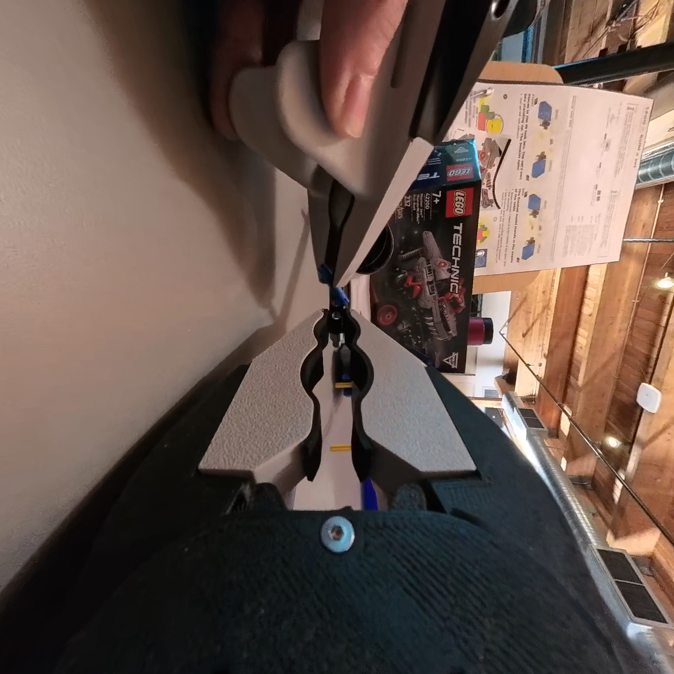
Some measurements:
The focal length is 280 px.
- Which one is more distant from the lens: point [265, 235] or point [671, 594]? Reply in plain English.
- Depth comparison of point [265, 235] and point [671, 594]: the farther is point [671, 594].
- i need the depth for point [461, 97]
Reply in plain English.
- Point [461, 97] lies at roughly 0.094 m from the camera.
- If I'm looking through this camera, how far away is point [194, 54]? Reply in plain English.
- From the viewpoint of this photo, point [194, 54] is 0.093 m away.
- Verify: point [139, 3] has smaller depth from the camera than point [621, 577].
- Yep
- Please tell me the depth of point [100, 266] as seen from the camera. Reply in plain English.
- In this image, the depth of point [100, 266] is roughly 0.065 m.
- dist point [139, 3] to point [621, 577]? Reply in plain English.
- Taking depth into account, point [139, 3] and point [621, 577] are 4.661 m apart.
